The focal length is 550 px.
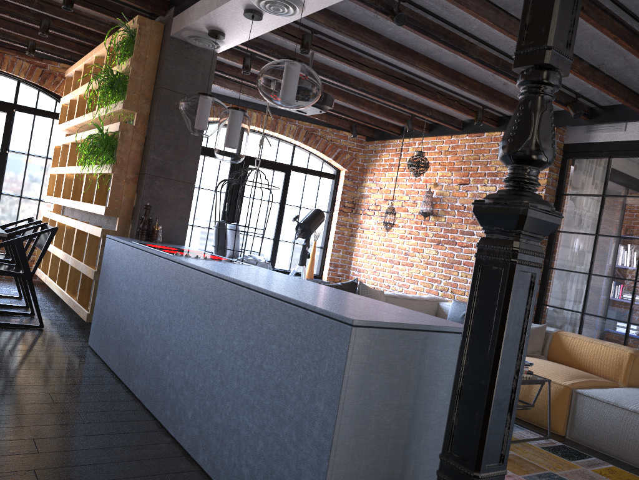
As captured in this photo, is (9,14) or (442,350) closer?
(442,350)

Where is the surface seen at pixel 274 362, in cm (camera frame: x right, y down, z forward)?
(-16, 44, 203)

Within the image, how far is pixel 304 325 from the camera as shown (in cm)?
191

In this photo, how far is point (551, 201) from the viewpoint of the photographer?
18.3 feet

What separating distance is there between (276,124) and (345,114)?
117 centimetres

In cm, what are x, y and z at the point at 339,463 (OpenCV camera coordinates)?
(6, 69, 173)

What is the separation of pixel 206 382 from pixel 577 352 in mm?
3447

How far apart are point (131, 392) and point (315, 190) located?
4257 centimetres

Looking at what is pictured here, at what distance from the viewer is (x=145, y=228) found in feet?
13.5

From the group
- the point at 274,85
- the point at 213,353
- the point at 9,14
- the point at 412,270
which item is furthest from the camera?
the point at 412,270

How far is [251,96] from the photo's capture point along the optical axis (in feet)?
21.5

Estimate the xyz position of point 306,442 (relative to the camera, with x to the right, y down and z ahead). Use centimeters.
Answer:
(-4, 65, 181)

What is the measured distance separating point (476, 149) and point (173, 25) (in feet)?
11.8

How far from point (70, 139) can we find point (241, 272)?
3.90m

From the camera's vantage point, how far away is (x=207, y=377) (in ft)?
8.05

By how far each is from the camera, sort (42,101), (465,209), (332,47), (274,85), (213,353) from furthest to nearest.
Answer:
(42,101) → (465,209) → (332,47) → (274,85) → (213,353)

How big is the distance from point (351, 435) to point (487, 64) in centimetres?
343

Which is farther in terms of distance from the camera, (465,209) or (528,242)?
(465,209)

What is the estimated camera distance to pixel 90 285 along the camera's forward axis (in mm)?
4658

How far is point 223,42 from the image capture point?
417cm

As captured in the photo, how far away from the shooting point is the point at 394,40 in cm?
438

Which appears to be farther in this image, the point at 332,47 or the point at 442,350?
the point at 332,47

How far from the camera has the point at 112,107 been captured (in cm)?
449
